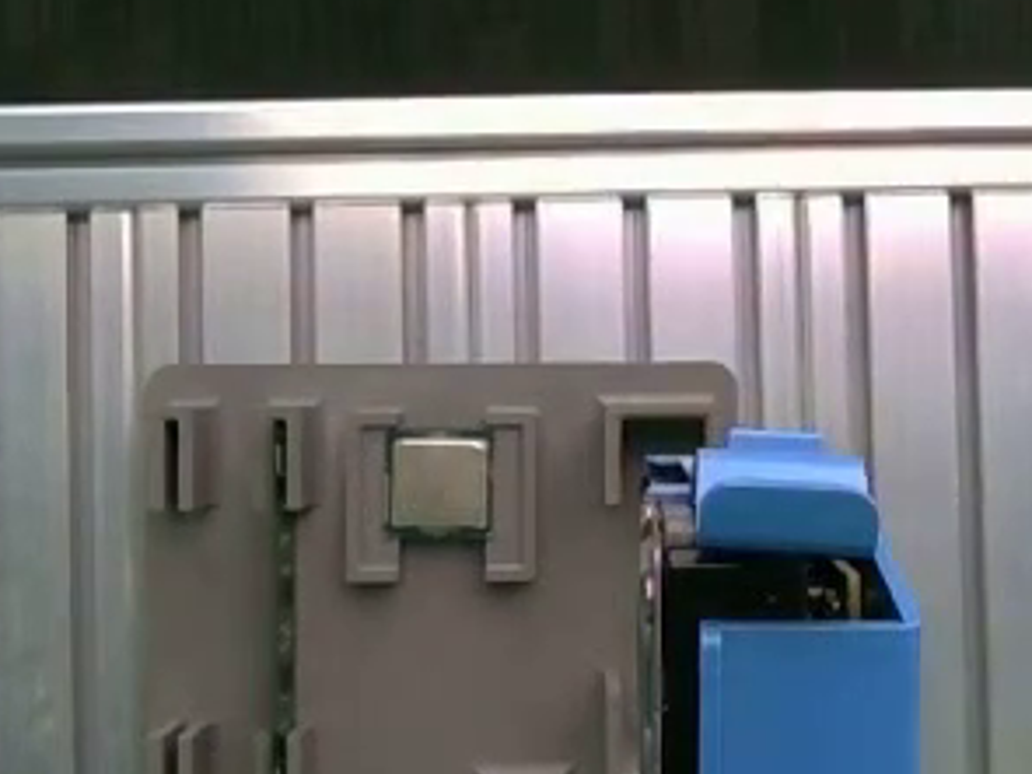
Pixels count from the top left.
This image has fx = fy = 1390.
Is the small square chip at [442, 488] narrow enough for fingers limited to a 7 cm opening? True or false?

True.

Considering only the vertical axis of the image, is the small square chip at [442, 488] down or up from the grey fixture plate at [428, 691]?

up

